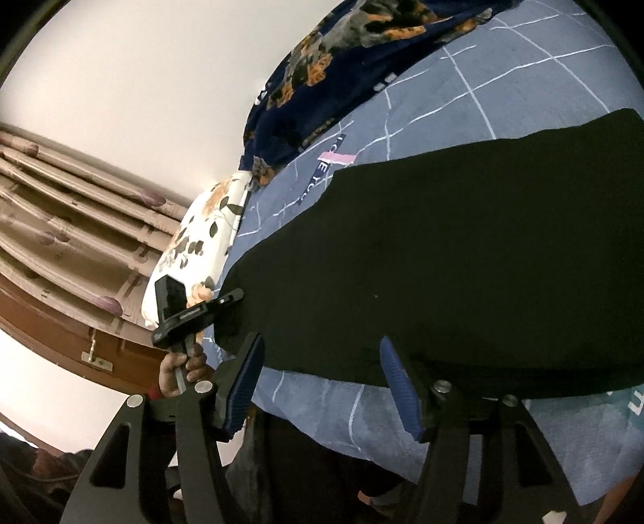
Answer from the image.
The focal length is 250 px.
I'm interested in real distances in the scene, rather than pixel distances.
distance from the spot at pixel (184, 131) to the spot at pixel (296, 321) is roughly 83 cm
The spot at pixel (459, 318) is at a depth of 13 cm.
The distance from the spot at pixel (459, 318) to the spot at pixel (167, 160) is 111 cm.
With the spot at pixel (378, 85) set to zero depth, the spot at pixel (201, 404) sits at -25 cm.
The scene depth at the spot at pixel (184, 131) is 67 cm.
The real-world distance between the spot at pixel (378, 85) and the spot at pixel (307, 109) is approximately 14 cm.
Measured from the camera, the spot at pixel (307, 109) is 40 cm away.
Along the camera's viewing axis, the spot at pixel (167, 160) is 81 cm out.
